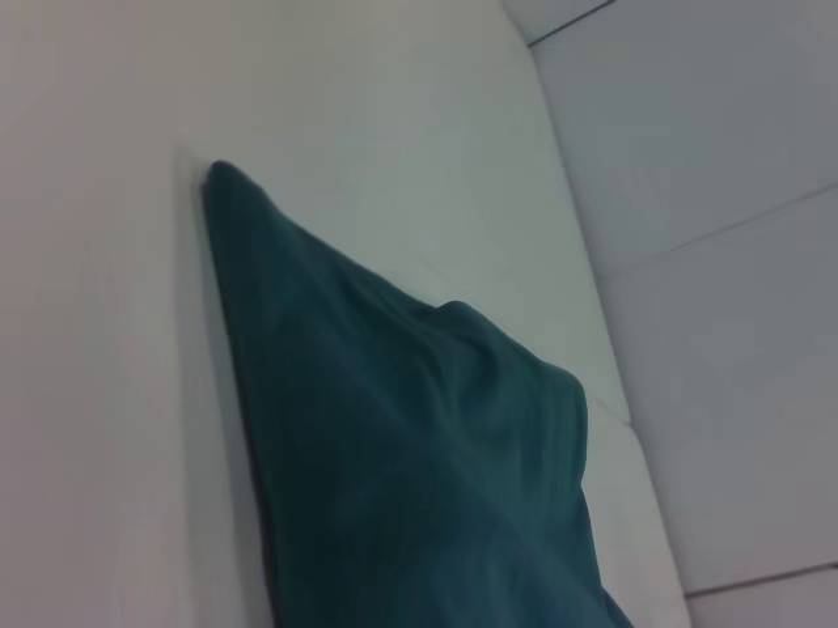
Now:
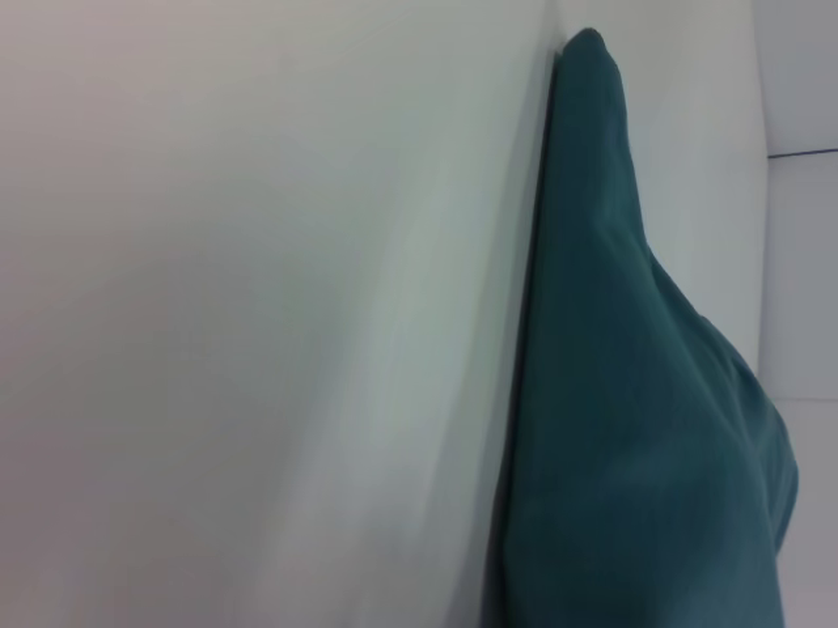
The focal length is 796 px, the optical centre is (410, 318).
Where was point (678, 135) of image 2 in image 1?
[367, 148]
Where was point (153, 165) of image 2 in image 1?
out of view
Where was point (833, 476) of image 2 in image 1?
[679, 329]
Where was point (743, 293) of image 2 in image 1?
[535, 207]
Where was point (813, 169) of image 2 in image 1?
[574, 44]
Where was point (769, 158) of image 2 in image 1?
[533, 48]
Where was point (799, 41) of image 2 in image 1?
out of view
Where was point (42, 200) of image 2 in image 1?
out of view
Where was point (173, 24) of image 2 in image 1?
out of view
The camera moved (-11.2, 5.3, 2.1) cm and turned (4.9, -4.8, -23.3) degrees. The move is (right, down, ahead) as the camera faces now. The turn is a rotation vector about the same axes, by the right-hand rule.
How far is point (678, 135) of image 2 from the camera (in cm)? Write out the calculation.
Match in image 1: (367, 148)
Lens distortion: small
Without the rotation = (367, 148) rotated by (-4.9, 4.8, 23.3) degrees = (488, 226)
Shift in x = 488 − 678 = -190 px
Pixels from centre = 488 − 410 = 78 px
Depth = (focal length × move right − pixels from centre × move ahead) / shift = (796 × (-11.2) − 78 × 2.1) / (-190) = (-8915.2 − 163.8) / (-190) = -9079 / (-190) = 47.8 cm
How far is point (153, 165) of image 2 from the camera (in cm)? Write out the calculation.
Match in image 1: out of view, so can't triangulate
Estimated depth ≈ 12.6 cm
